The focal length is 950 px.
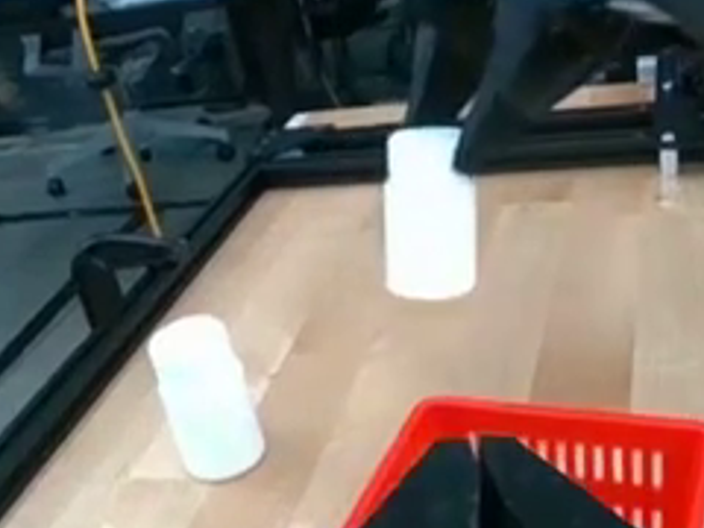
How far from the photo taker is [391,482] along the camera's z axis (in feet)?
1.127

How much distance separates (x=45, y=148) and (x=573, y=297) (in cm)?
356.2

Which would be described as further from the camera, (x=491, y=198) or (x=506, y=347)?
(x=491, y=198)

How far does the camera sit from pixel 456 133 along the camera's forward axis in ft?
1.384

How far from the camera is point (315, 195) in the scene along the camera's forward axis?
753mm

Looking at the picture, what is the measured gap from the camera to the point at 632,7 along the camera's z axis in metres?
0.364

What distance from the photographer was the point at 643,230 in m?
0.599

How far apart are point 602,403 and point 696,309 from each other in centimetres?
9.5

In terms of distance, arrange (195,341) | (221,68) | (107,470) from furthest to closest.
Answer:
1. (221,68)
2. (107,470)
3. (195,341)

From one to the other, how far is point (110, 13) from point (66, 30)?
0.182m

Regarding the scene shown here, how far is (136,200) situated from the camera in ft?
10.637

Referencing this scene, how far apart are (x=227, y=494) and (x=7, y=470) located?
0.117 metres

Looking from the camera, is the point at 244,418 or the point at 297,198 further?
the point at 297,198

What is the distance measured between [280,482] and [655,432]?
7.15 inches

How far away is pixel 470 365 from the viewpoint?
500 mm

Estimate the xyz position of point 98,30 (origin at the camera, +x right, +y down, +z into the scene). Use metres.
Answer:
(-0.586, -0.536, 2.231)

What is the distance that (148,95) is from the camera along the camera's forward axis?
355.9 cm

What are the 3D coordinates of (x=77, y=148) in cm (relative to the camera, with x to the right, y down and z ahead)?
(-107.5, -44.9, 376.4)

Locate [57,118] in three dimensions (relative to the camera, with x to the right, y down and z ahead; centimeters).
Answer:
(-112.7, -55.1, 367.8)

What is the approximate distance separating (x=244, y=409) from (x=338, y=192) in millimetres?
326

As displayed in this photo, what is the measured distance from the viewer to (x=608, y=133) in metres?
0.708

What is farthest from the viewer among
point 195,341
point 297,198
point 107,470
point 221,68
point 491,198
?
point 221,68
